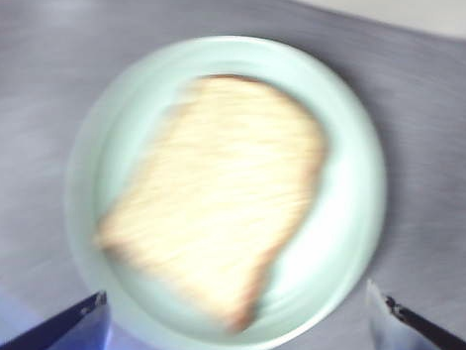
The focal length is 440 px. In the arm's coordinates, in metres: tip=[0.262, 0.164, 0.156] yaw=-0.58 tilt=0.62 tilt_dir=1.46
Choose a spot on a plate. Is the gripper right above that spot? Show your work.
Plate: at (325, 260)
Spot straight below the gripper: (310, 300)
Gap right in the picture: about 0.008 m
Gap up in the picture: about 0.024 m
Picture right, in the arm's axes = (cos(yaw), sin(yaw)) = (cos(-0.58), sin(-0.58)) = (0.836, -0.548)
Picture up, in the arm's axes = (-sin(yaw), cos(yaw)) = (0.548, 0.836)
Move = gap right * picture right + gap up * picture up = 0.008 * (0.836, -0.548) + 0.024 * (0.548, 0.836) = (0.020, 0.016) m
New position = tip + move = (0.262, 0.164) + (0.020, 0.016) = (0.282, 0.180) m
Length of the move = sqrt(0.020^2 + 0.016^2) = 0.026 m
Lined up (within 0.02 m)? 0.026 >= 0.02, so no
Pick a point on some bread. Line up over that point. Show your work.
Bread: at (219, 193)
Spot straight below the gripper: (310, 300)
Gap right in the picture: about -0.054 m
Gap up in the picture: about 0.065 m
Picture right, in the arm's axes = (cos(yaw), sin(yaw)) = (cos(-0.58), sin(-0.58)) = (0.836, -0.548)
Picture up, in the arm's axes = (-sin(yaw), cos(yaw)) = (0.548, 0.836)
Move = gap right * picture right + gap up * picture up = -0.054 * (0.836, -0.548) + 0.065 * (0.548, 0.836) = (-0.010, 0.084) m
New position = tip + move = (0.262, 0.164) + (-0.010, 0.084) = (0.252, 0.248) m
Length of the move = sqrt((-0.010)^2 + 0.084^2) = 0.085 m
Lined up before moving (within 0.02 m)? 0.085 >= 0.02, so no
